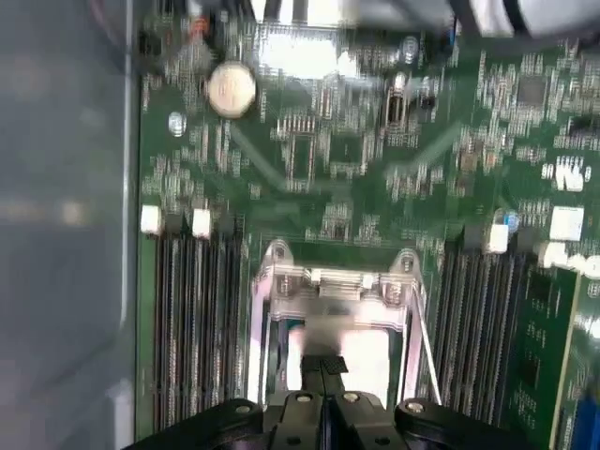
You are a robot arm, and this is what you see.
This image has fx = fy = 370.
Report the depth value at point (x=135, y=244).
About 6.5 inches.

dist the socket seen at (x=328, y=282) to point (x=160, y=298)?
Estimated: 3.0 inches.

Looking at this photo, what's the depth of the socket seen at (x=328, y=282)?
6.3 inches, roughly.

How far back from the lens is the motherboard seen at (x=319, y=159)?
The motherboard seen at (x=319, y=159) sits about 6.3 inches away.

